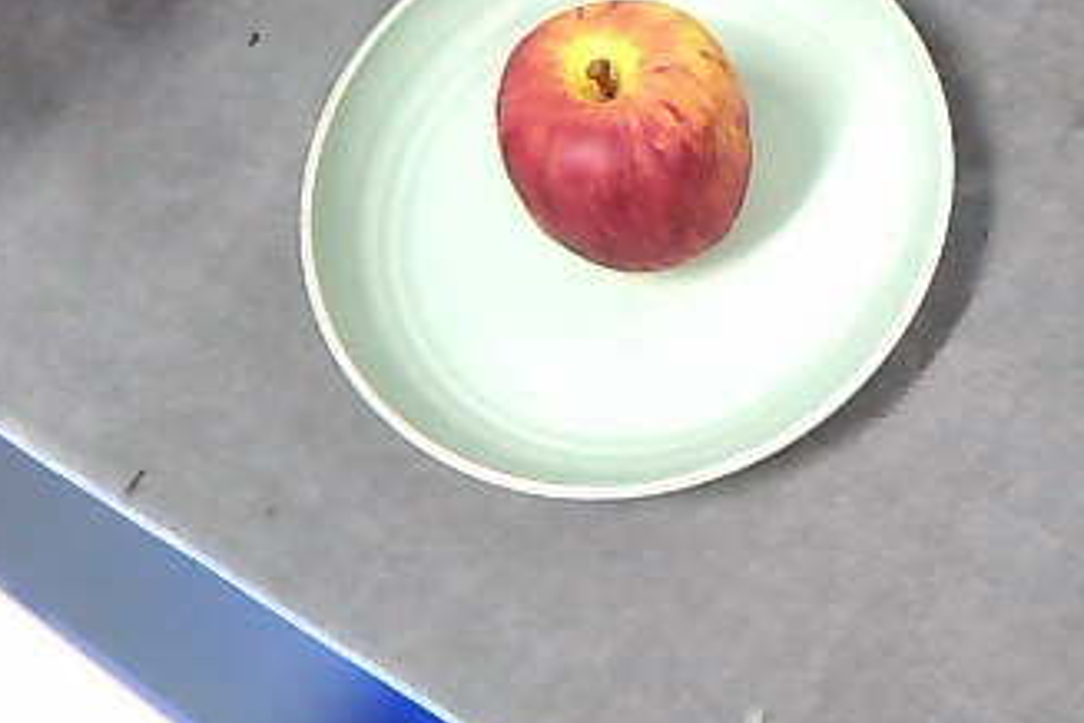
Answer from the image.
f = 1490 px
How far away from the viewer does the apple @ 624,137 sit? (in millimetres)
400 millimetres
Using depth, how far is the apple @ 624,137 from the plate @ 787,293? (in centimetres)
7.7 centimetres
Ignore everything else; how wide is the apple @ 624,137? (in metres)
0.070 metres
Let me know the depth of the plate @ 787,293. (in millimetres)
453 millimetres
